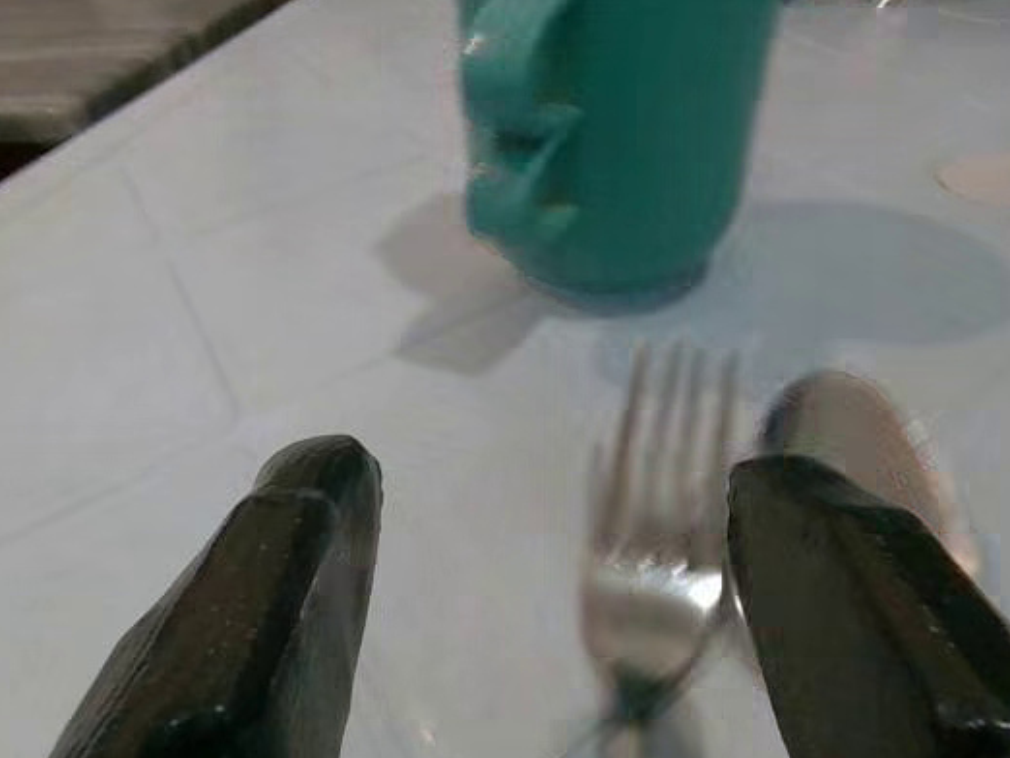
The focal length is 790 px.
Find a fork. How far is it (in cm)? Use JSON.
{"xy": [656, 594], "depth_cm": 14.5}
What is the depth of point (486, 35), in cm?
15.0
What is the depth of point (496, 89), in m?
0.152
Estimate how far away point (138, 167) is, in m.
0.315
